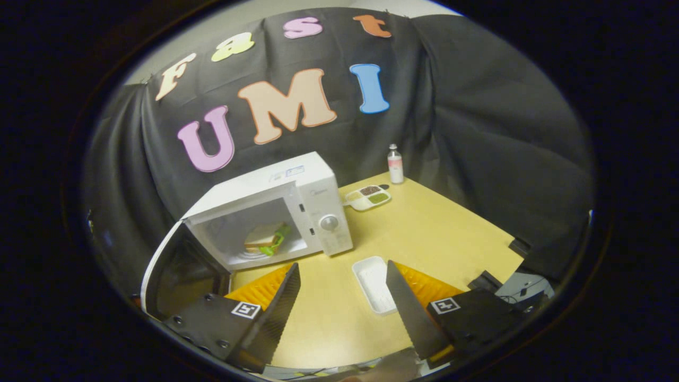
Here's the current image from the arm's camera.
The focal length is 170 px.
The small bottle at pixel (394, 164) is at a depth of 68 cm.
Of the point at (450, 154) and the sauce dish at pixel (365, 198), the one with the larger depth is the point at (450, 154).
The distance of the empty white tray at pixel (374, 284) from the white microwave oven at pixel (313, 183) is about 29 cm.
The distance from the camera to the point at (348, 218) is 59 cm.
For the sandwich at pixel (264, 237) versus the point at (336, 204), the deeper object is the sandwich at pixel (264, 237).
For the point at (366, 132) versus the white microwave oven at pixel (313, 183), the deeper object is the point at (366, 132).
